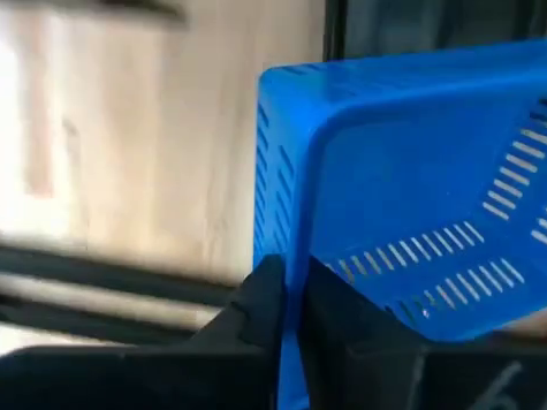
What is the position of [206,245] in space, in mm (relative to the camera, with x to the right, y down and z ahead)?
(-56, 34, 311)

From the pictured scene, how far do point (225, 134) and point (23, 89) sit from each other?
0.157 metres

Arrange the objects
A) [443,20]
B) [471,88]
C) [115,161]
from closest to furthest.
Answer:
[471,88]
[443,20]
[115,161]

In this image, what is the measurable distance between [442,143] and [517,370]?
13.9 centimetres

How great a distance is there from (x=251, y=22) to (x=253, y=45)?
0.048ft

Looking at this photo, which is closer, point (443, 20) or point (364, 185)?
point (364, 185)

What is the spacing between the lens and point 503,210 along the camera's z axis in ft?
0.602

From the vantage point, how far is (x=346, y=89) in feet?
0.277

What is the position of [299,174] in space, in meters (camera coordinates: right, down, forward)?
(0.005, -0.006, 0.079)

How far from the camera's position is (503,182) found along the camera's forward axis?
0.181 meters

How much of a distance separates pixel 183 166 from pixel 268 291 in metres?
0.227

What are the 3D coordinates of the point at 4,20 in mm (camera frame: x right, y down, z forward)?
(-193, -133, 256)

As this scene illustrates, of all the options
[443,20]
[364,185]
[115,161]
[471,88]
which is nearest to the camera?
[471,88]

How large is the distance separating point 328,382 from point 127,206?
270 mm

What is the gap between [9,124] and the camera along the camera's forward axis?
0.923 feet

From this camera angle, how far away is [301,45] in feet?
0.845

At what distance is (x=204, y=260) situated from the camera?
315 mm

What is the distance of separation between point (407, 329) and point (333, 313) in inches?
0.50

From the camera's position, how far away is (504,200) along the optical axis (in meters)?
0.182

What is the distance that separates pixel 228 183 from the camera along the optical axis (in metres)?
0.292

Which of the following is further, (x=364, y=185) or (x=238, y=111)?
(x=238, y=111)

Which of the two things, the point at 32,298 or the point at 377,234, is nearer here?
the point at 377,234

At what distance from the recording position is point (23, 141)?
0.285 meters
